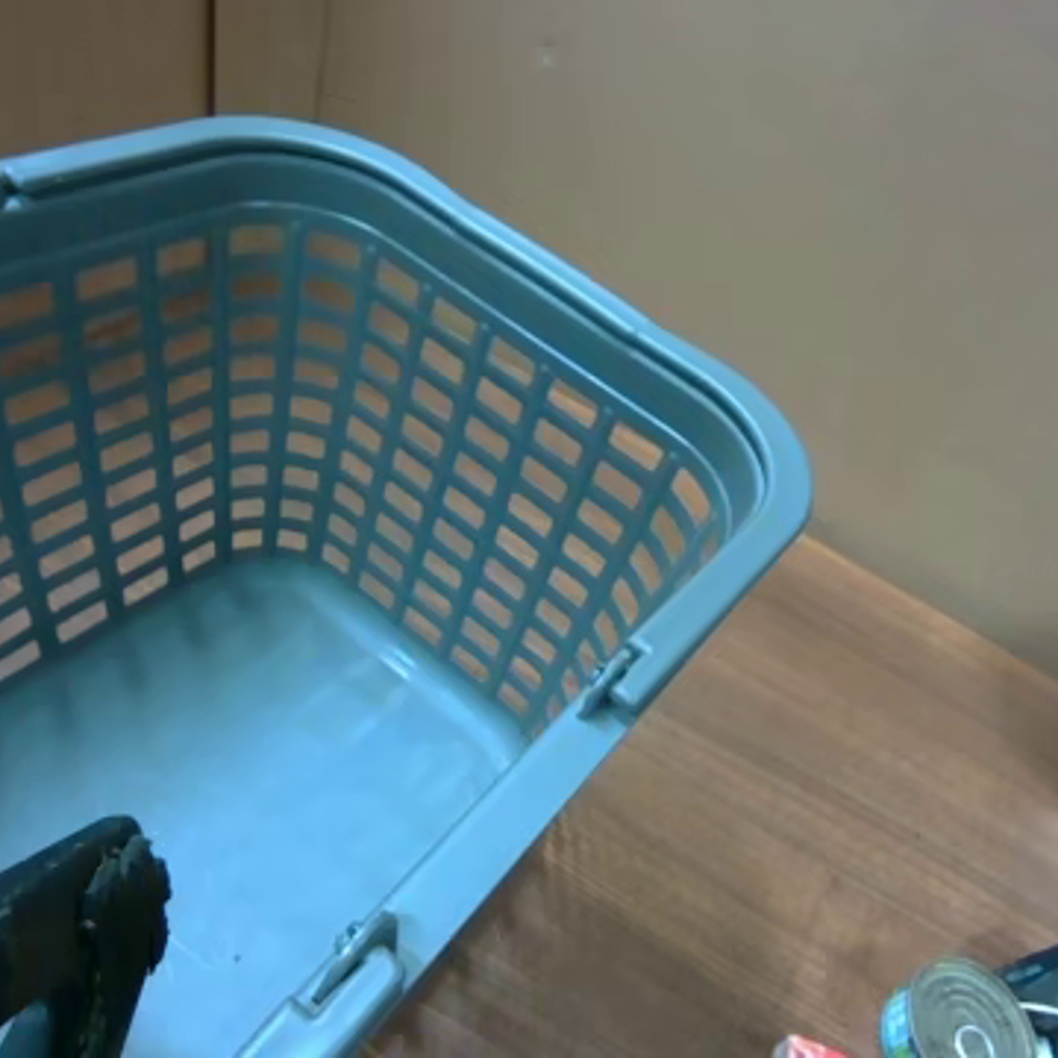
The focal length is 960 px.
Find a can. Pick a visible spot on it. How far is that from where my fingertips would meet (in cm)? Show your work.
Where the fingertips would meet: pixel (629, 868), depth ~ 9.5 cm
Can: pixel (953, 1015), depth ~ 49.6 cm
Forward = object depth - fingertip depth = 49.6 - 9.5 = 40.1 cm
Right of the fingertips ~ 16.6 cm
Down from the fingertips ~ 22.0 cm
Distance = sqrt(forward**2 + right**2 + down**2) = sqrt(40.1**2 + 16.6**2 + 22.0**2) = 48.7 cm
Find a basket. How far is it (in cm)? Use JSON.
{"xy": [242, 527], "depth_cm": 53.1}
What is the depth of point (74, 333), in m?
0.383
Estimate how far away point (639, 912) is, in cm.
51.8
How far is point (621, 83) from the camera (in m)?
0.672
